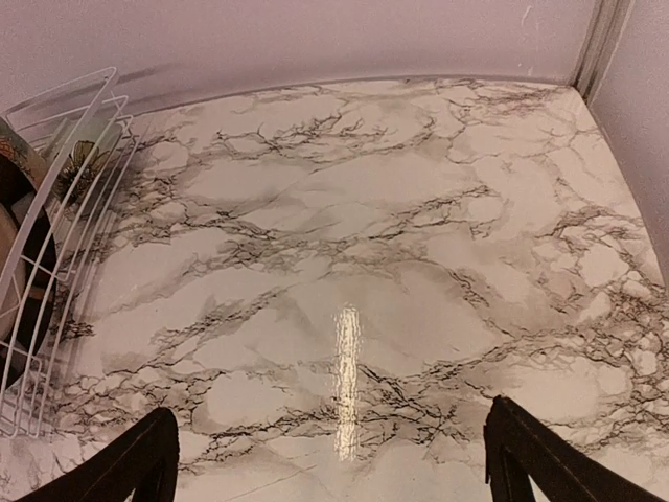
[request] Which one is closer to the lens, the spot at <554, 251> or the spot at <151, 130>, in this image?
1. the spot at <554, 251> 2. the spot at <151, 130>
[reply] 1. the spot at <554, 251>
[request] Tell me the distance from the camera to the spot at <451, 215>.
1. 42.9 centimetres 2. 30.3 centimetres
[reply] 2. 30.3 centimetres
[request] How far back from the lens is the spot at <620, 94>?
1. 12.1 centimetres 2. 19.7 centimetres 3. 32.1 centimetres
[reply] 3. 32.1 centimetres
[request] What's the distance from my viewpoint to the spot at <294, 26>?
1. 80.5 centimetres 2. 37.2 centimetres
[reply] 2. 37.2 centimetres
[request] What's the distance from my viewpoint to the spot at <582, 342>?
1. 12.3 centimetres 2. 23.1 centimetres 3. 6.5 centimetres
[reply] 2. 23.1 centimetres
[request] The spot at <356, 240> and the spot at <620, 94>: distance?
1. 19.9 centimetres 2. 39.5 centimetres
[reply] 2. 39.5 centimetres
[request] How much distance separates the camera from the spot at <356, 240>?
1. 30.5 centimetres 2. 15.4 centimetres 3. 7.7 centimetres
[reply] 1. 30.5 centimetres
